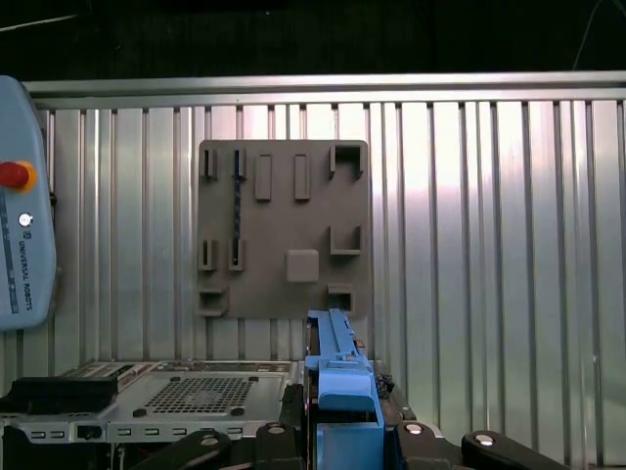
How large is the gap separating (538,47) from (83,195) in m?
1.451

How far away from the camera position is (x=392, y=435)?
117 millimetres

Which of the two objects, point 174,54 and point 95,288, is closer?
point 95,288

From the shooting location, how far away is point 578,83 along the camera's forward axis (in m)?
0.478

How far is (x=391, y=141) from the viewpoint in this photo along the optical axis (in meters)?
0.480

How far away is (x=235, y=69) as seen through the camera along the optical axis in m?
1.288

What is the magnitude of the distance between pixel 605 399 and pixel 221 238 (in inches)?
20.10

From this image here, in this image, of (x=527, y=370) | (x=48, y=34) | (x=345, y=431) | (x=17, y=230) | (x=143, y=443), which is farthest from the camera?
(x=48, y=34)

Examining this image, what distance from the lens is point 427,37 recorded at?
128.6cm

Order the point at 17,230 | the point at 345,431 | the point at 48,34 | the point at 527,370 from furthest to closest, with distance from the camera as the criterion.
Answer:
the point at 48,34 > the point at 527,370 > the point at 17,230 > the point at 345,431

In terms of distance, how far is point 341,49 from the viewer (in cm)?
128.5

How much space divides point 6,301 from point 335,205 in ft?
1.305

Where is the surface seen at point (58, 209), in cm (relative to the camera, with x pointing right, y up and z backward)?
(-31.9, 3.8, -48.0)

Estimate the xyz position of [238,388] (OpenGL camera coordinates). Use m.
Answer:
(-0.073, -0.144, -0.374)

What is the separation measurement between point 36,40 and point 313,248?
141.0 cm

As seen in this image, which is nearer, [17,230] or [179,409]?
[179,409]

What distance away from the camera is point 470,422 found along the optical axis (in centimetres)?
47.1

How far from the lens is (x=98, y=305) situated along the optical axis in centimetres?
47.5

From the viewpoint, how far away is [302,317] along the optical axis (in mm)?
467

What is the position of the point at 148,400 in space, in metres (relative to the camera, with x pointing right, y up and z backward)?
(-0.148, -0.145, -0.344)

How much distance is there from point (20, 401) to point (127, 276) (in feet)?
0.587

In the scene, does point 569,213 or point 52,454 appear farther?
point 569,213

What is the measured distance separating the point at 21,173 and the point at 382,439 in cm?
48.2
